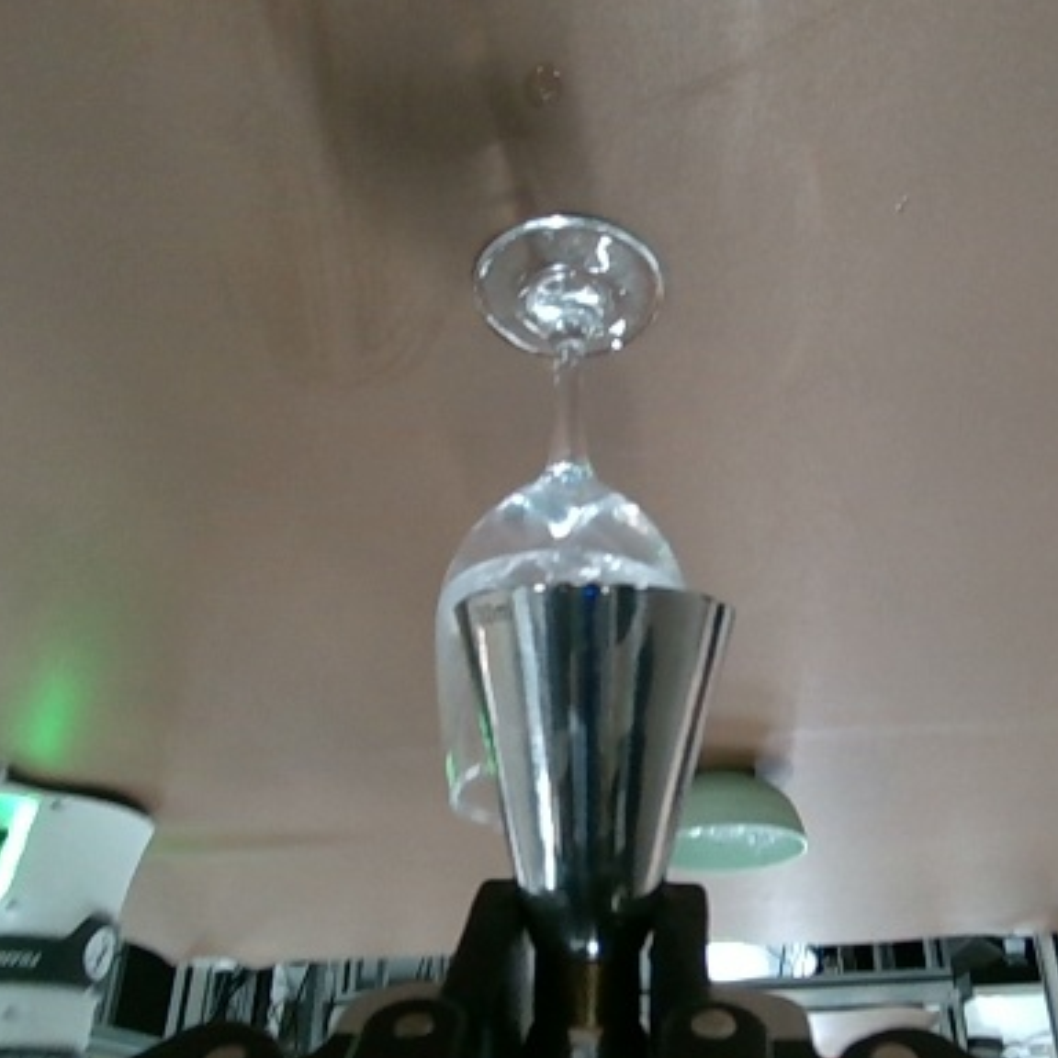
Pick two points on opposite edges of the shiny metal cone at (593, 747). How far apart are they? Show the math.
Physical span ≈ 5.0 cm
Edges: (593, 585), (593, 954)
Span in the image = 954 − 585 = 369 px
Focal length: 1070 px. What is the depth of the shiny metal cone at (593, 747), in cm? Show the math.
Distance = focal length × physical span / span in the image = 1070 × 5.0 / 369 = 14.5 cm
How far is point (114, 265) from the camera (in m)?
0.378
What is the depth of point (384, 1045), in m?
0.114
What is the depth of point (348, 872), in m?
1.085
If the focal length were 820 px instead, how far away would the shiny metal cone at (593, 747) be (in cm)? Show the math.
Distance = focal length × physical span / span in the image = 820 × 5.0 / 369 = 11.1 cm
